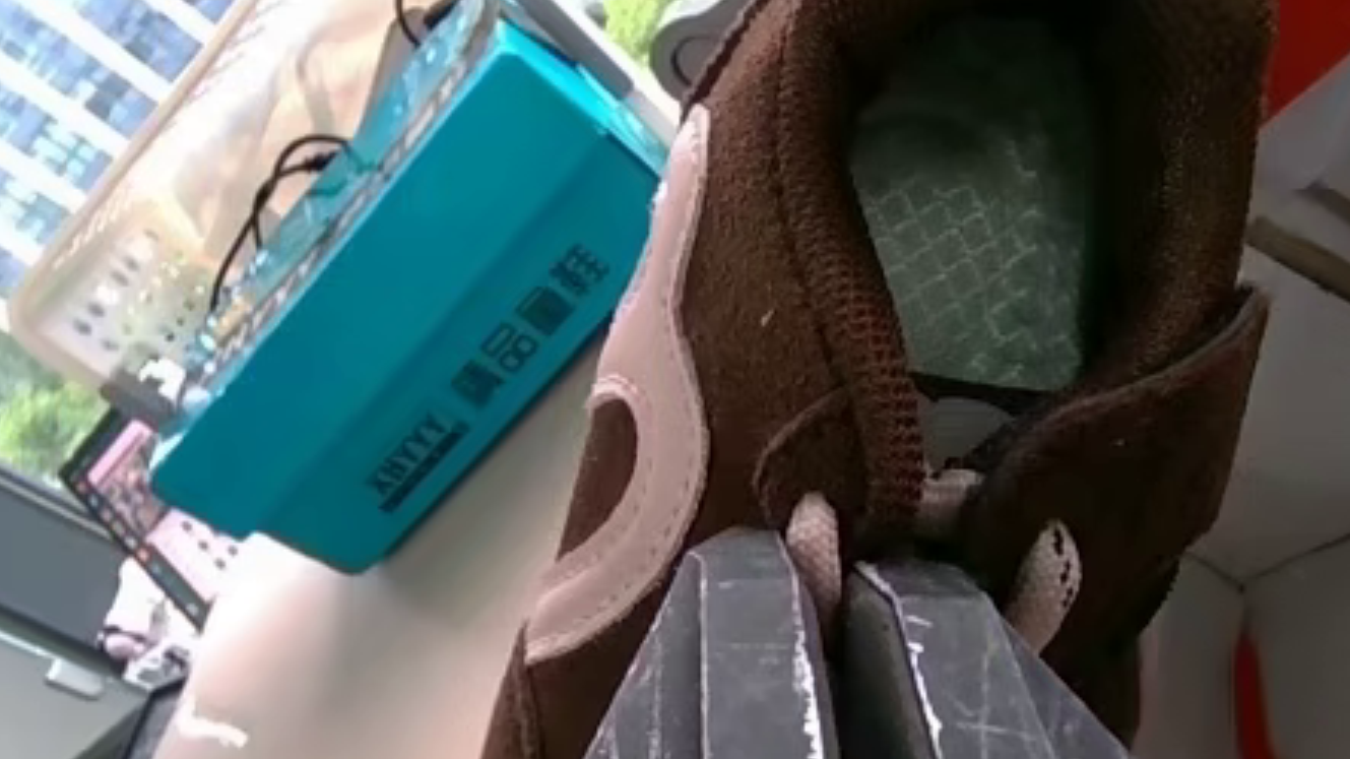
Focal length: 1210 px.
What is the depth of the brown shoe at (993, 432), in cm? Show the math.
Physical size ≈ 6.2 cm
Edge pixels: (615, 320), (1217, 499)
Size in the image = sqrt((1217 - 615)^2 + (499 - 320)^2) = 628 px
Distance from the camera = focal length * physical size / size in the image = 1210 * 6.2 / 628 = 11.9 cm
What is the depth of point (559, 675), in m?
0.126
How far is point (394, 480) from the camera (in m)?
0.550
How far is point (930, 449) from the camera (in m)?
0.110
